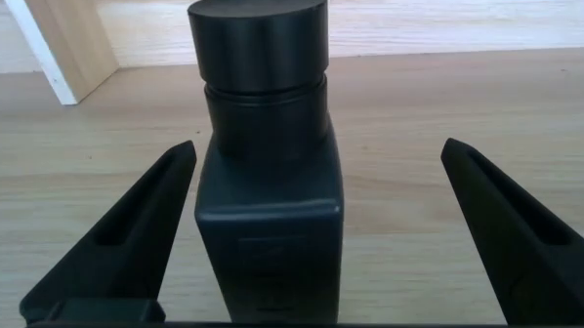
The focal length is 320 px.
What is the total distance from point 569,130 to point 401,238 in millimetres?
191

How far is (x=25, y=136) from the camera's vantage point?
0.289m

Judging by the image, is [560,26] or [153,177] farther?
[560,26]

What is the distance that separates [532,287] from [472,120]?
0.232 metres

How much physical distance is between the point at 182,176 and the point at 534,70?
389mm

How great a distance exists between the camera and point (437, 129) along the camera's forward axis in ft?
0.862

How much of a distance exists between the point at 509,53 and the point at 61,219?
18.48 inches

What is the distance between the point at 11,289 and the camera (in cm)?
16.9

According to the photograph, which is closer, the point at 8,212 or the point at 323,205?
the point at 323,205

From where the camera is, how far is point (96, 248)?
0.073 meters

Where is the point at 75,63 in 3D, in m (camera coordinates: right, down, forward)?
(-0.231, -0.107, 0.344)

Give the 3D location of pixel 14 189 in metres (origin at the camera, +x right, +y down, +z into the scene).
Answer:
(-0.199, 0.018, 0.232)

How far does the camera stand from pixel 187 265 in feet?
0.568

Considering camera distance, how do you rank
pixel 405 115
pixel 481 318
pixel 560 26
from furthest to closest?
1. pixel 560 26
2. pixel 405 115
3. pixel 481 318

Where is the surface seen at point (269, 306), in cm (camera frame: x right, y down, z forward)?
(-0.6, 4.1, 9.2)

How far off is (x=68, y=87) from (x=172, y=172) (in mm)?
312

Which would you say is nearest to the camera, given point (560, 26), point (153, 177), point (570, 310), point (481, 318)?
point (570, 310)

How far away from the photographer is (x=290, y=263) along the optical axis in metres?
0.079

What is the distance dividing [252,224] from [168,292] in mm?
118

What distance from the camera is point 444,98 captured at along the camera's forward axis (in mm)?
302

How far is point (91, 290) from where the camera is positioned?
6.5cm

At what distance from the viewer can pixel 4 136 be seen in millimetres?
293
